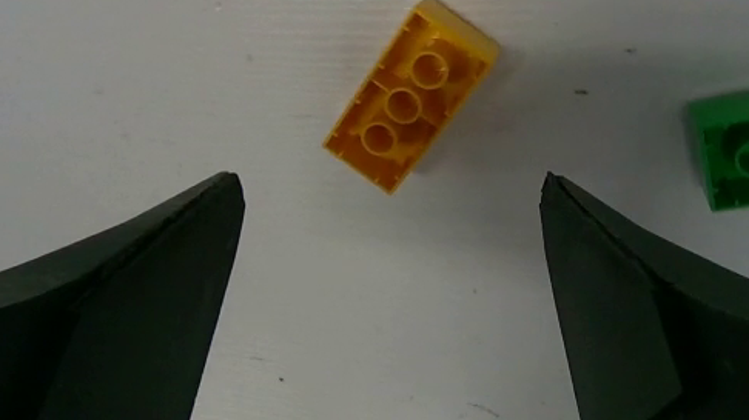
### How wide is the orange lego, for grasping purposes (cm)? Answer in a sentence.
The estimated width of the orange lego is 3.1 cm.

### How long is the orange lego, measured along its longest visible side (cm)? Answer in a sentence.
Lengthwise, the orange lego comes in at around 6.5 cm.

